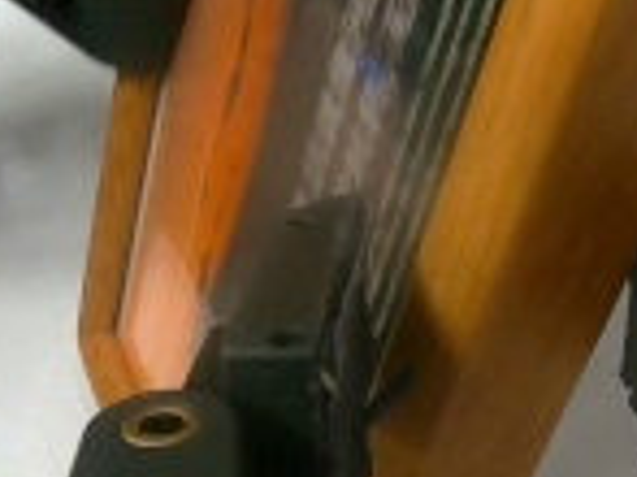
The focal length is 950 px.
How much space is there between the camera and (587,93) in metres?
0.078

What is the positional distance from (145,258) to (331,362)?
0.124 meters

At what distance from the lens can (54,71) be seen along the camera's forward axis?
0.349 metres

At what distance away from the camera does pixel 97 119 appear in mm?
318

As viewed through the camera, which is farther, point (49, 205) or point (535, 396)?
point (49, 205)

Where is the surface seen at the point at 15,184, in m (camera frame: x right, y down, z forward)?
(-0.095, -0.017, 0.307)

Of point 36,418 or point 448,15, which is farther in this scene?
point 36,418

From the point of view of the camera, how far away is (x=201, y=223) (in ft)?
0.569

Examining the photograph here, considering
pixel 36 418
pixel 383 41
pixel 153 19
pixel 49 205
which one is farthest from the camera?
pixel 49 205

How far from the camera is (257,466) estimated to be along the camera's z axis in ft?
0.256

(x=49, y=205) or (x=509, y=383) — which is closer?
(x=509, y=383)

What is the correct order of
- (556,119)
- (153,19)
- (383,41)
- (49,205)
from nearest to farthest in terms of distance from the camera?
1. (556,119)
2. (383,41)
3. (153,19)
4. (49,205)

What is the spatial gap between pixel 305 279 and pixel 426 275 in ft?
0.041

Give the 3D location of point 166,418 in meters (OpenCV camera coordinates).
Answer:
(-0.011, 0.014, 0.074)

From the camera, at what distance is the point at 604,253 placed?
3.45 inches

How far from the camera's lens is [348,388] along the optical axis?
8.7 centimetres

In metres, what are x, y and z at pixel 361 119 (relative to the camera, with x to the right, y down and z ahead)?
(0.005, -0.014, 0.107)

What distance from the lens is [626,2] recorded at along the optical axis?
74 millimetres

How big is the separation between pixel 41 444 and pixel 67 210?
0.273ft

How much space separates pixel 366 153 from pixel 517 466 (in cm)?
3.8

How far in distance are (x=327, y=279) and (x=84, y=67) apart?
10.93 inches

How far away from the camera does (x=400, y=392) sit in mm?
95

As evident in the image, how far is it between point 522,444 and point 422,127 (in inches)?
1.38
